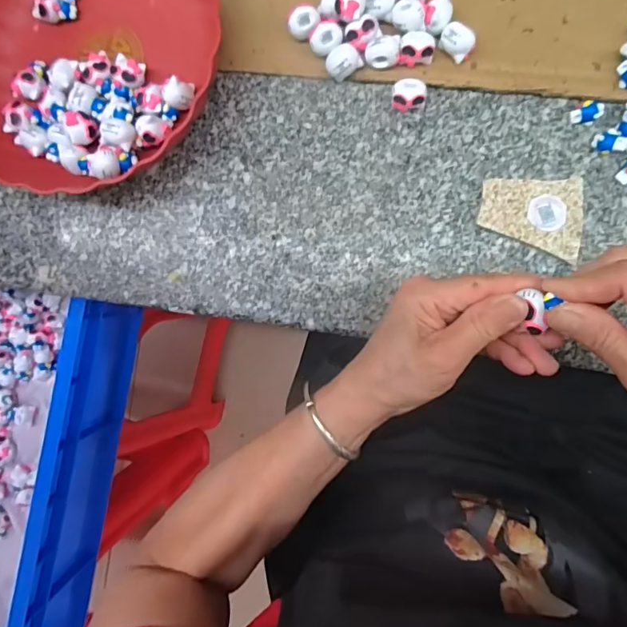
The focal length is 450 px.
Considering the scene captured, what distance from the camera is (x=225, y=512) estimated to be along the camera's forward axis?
301 millimetres

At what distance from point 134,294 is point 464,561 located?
0.306m

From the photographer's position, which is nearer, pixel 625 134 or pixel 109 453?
pixel 625 134

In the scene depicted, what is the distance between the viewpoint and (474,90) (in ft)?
1.070

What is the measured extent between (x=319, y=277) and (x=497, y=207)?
0.144 m

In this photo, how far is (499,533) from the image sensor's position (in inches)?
11.82

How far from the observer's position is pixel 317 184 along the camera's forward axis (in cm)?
34.9

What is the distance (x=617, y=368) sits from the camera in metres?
0.217

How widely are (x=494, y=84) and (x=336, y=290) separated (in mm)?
197

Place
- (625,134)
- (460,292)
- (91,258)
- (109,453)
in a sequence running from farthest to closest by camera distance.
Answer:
(109,453) → (91,258) → (625,134) → (460,292)

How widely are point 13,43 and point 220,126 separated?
0.213m

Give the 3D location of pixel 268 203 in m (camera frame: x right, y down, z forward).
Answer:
(-0.037, -0.091, 0.356)

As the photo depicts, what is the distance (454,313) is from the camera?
0.262 metres

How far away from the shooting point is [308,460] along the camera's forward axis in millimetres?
297

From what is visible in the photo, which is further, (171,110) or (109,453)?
(109,453)

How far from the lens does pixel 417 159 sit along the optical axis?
13.23 inches

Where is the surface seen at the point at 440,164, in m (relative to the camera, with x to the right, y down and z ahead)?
(0.099, -0.117, 0.334)

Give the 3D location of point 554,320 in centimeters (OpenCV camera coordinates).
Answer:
(12.6, 0.2, 23.0)

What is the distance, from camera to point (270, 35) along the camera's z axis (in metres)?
0.344

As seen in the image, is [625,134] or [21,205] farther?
[21,205]

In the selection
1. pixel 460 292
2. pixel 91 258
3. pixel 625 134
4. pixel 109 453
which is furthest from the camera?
pixel 109 453

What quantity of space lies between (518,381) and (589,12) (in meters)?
0.308

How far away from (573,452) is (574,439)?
11 millimetres
